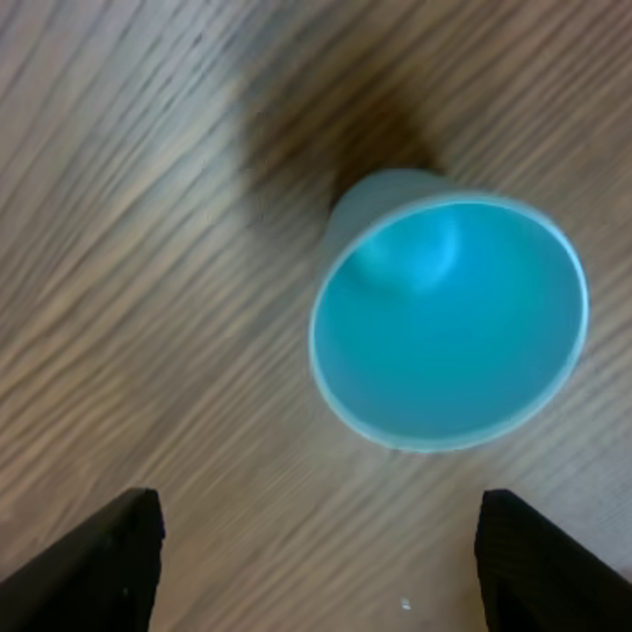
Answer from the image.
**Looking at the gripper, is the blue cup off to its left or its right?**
right

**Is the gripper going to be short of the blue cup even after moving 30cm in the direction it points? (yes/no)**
no

